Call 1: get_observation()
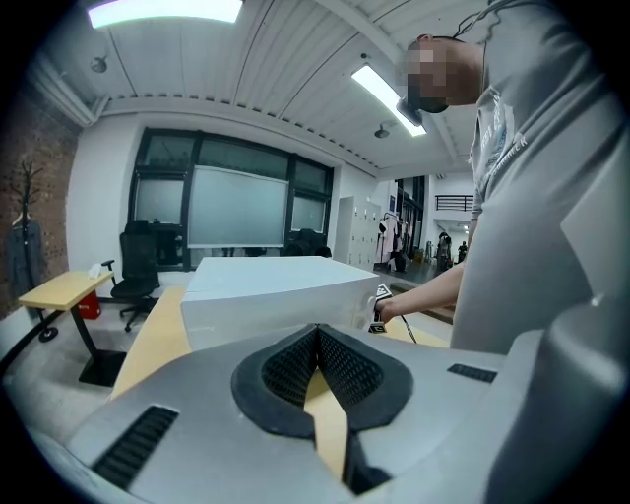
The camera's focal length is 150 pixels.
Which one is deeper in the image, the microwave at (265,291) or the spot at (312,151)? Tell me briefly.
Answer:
The spot at (312,151) is farther.
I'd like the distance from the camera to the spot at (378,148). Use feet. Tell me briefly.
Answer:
Somewhere near 8.2 ft.
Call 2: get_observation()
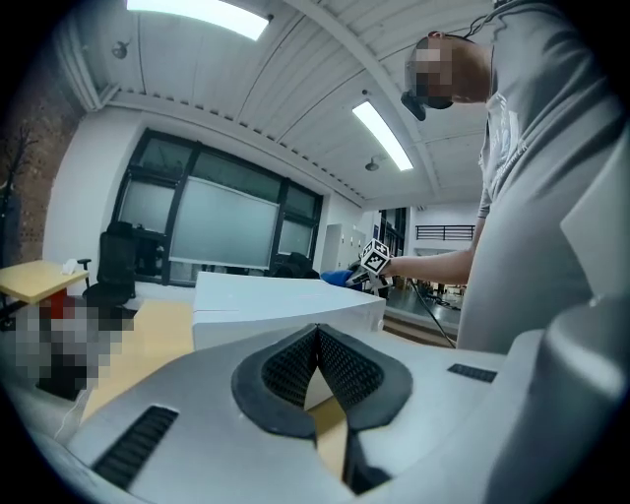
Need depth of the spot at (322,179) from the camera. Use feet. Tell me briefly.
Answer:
9.5 ft or so.
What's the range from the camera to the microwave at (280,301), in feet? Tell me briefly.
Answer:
About 0.8 ft from the camera.
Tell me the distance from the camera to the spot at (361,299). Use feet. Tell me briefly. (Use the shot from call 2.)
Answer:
It's about 1.2 ft away.
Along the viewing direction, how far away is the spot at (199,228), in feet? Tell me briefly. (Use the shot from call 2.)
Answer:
Maybe 6.4 ft.
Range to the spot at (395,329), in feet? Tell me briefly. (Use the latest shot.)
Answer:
Approximately 7.3 ft.
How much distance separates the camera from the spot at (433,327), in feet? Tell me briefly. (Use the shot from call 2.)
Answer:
7.1 ft.
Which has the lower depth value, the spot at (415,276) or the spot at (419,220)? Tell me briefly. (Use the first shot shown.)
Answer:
The spot at (415,276) is closer to the camera.
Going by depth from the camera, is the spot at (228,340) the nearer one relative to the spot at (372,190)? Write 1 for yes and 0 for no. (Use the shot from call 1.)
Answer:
1
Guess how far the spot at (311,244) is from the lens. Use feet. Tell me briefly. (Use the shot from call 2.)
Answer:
The depth is 10.9 ft.
